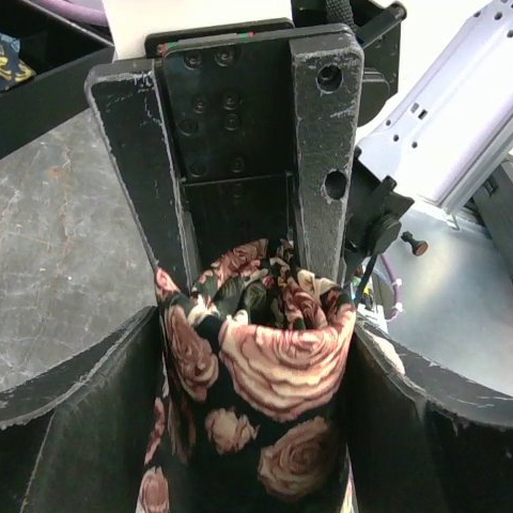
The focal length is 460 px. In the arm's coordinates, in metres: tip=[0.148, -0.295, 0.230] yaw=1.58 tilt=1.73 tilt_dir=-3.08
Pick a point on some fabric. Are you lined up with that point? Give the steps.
Fabric: at (246, 448)
Where the gripper would land if lowered vertically: (245, 315)
Error right in the image ~ -0.001 m
Error up in the image ~ -0.048 m
Image right, in the arm's axes = (cos(yaw), sin(yaw)) = (cos(1.58), sin(1.58)) = (-0.009, 1.000)
Image up, in the arm's axes = (-sin(yaw), cos(yaw)) = (-1.000, -0.009)
Move = error right * image right + error up * image up = -0.001 * (-0.009, 1.000) + (-0.048) * (-1.000, -0.009) = (0.048, -0.001) m
New position = tip + move = (0.148, -0.295) + (0.048, -0.001) = (0.196, -0.296) m
Distance to move = sqrt(0.048**2 + (-0.001)**2) = 0.048 m
Lined up (within 0.02 m)? 0.048 >= 0.02, so no
